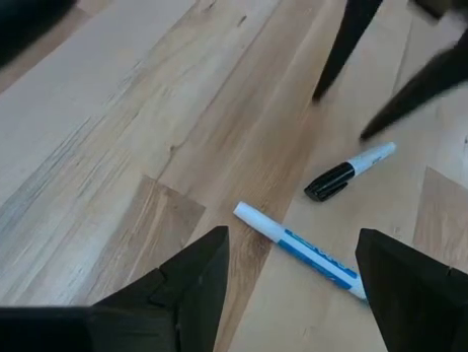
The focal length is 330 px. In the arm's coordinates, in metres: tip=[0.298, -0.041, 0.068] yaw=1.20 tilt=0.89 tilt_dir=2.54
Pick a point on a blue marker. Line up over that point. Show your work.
Blue marker: pixel (305, 250)
Spot straight below the gripper: (246, 290)
Error right in the picture ≈ 0.031 m
Error up in the picture ≈ 0.022 m
Picture right, in the arm's axes = (cos(yaw), sin(yaw)) = (cos(1.20), sin(1.20)) = (0.362, 0.932)
Picture up, in the arm's axes = (-sin(yaw), cos(yaw)) = (-0.932, 0.362)
Move = error right × picture right + error up × picture up = 0.031 × (0.362, 0.932) + 0.022 × (-0.932, 0.362) = (-0.009, 0.037) m
Target = tip + move = (0.298, -0.041) + (-0.009, 0.037) = (0.289, -0.004) m
Length of the move = √((-0.009)² + 0.037²) = 0.038 m
Lined up before the move (within 0.02 m)? 0.038 ≥ 0.02, so no
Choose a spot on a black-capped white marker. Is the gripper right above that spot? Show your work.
Black-capped white marker: pixel (351, 171)
Spot straight below the gripper: (246, 290)
Error right in the picture ≈ 0.066 m
Error up in the picture ≈ 0.076 m
Picture right, in the arm's axes = (cos(yaw), sin(yaw)) = (cos(1.20), sin(1.20)) = (0.362, 0.932)
Picture up, in the arm's axes = (-sin(yaw), cos(yaw)) = (-0.932, 0.362)
Move = error right × picture right + error up × picture up = 0.066 × (0.362, 0.932) + 0.076 × (-0.932, 0.362) = (-0.047, 0.089) m
Target = tip + move = (0.298, -0.041) + (-0.047, 0.089) = (0.251, 0.048) m
Length of the move = √((-0.047)² + 0.089²) = 0.101 m
Lined up (within 0.02 m)? 0.101 ≥ 0.02, so no
